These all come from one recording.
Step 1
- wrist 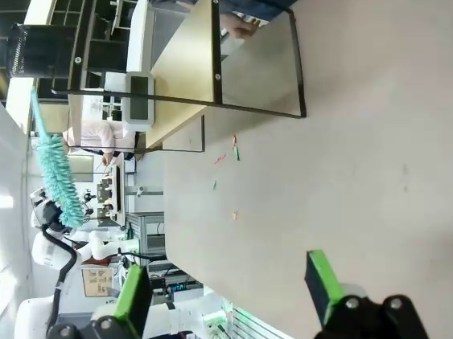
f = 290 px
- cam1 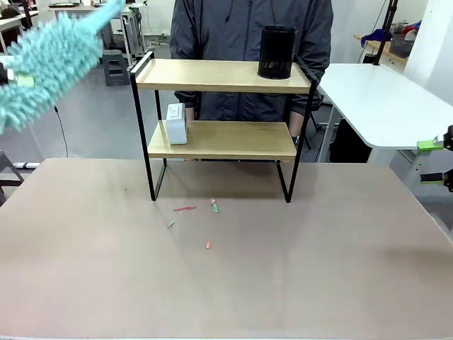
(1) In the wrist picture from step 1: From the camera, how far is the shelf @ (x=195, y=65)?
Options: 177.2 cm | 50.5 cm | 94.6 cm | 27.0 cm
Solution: 50.5 cm
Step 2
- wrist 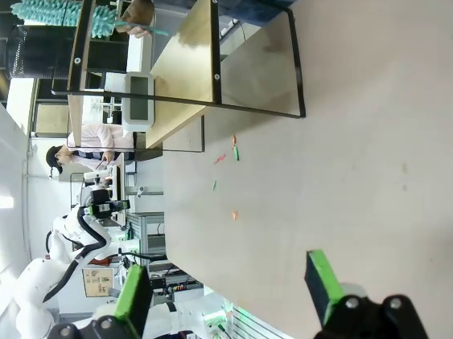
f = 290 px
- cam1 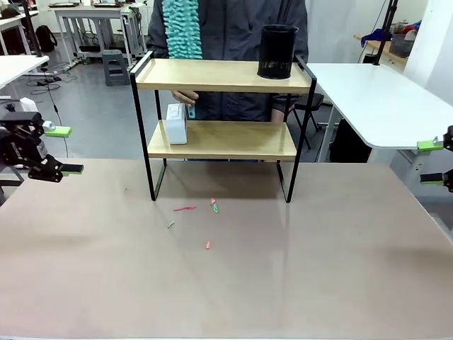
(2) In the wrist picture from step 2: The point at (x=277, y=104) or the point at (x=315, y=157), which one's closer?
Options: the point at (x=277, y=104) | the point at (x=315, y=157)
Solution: the point at (x=315, y=157)
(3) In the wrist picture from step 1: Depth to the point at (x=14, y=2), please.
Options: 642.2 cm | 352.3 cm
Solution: 352.3 cm
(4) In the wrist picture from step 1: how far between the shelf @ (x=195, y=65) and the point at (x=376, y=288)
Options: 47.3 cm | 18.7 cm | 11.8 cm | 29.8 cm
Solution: 47.3 cm
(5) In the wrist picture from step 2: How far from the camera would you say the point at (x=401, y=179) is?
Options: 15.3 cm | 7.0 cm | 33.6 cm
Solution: 33.6 cm
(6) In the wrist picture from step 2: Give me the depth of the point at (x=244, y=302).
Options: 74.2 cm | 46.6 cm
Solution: 74.2 cm
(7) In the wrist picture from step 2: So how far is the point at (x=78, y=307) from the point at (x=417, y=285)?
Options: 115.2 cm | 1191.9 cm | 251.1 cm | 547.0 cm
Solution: 547.0 cm
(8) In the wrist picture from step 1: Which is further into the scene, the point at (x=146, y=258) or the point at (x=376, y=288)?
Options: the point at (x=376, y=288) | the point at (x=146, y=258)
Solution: the point at (x=146, y=258)
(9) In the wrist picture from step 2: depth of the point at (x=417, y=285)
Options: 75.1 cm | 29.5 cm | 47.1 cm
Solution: 29.5 cm
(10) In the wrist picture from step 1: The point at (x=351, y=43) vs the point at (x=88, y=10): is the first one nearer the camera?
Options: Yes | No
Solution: No
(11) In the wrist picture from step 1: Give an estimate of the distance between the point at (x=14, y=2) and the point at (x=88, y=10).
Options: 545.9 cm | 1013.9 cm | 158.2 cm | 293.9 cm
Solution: 545.9 cm
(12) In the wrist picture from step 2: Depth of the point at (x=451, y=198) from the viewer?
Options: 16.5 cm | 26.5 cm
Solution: 26.5 cm
